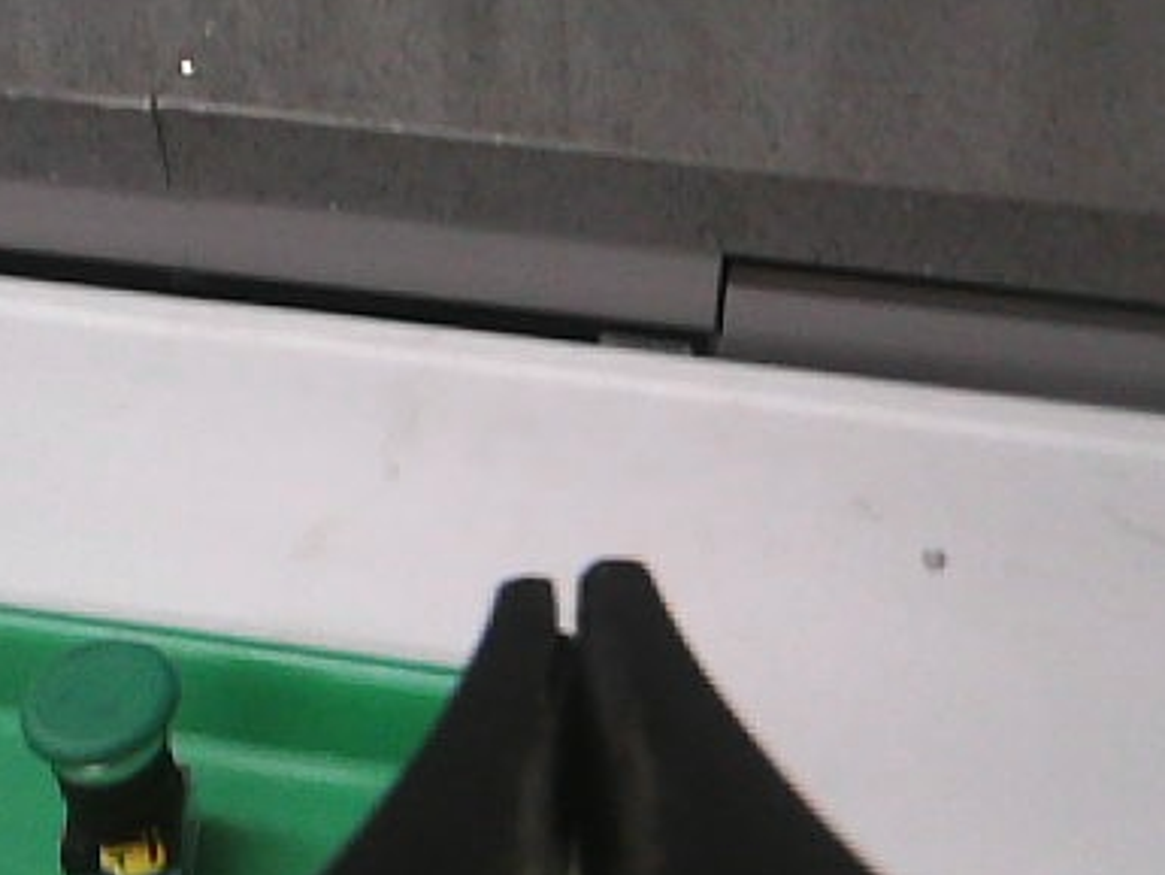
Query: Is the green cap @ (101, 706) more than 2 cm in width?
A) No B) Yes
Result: B
